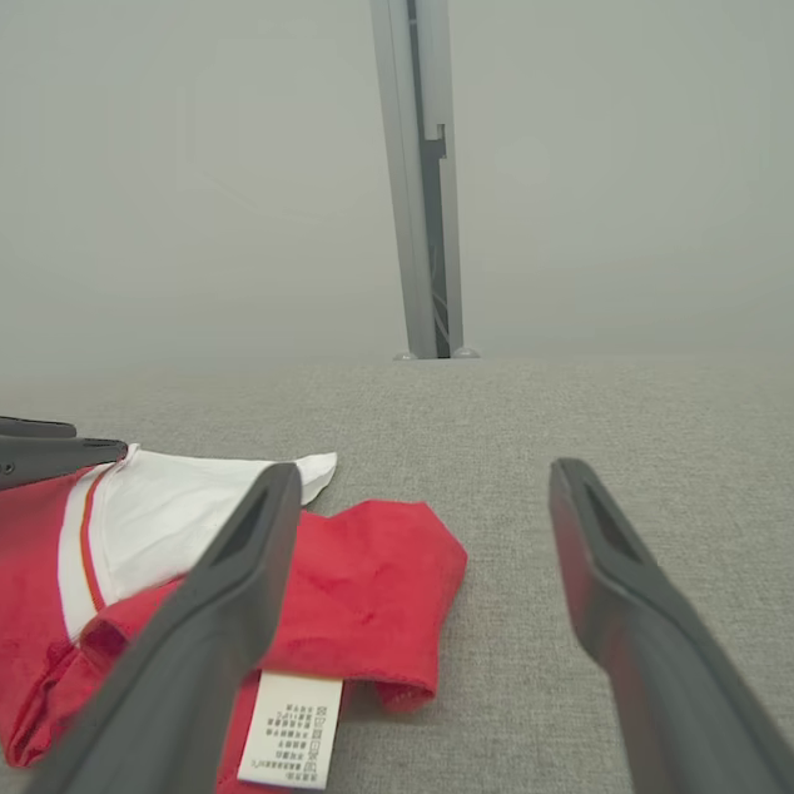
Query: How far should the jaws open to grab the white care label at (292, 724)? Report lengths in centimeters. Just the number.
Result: 2.4
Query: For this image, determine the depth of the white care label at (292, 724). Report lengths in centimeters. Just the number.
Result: 17.7
